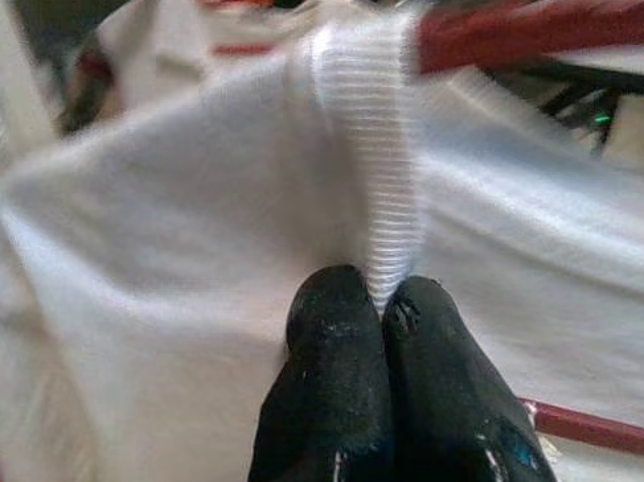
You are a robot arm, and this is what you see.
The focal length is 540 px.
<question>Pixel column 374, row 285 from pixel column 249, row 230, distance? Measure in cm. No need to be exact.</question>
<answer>3 cm</answer>
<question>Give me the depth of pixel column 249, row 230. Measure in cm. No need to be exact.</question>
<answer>10 cm</answer>
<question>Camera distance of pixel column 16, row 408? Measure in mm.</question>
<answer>146 mm</answer>
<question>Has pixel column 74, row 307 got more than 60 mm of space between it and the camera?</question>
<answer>yes</answer>
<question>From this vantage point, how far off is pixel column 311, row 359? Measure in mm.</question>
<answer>66 mm</answer>
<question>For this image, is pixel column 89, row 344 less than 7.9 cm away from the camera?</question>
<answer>no</answer>
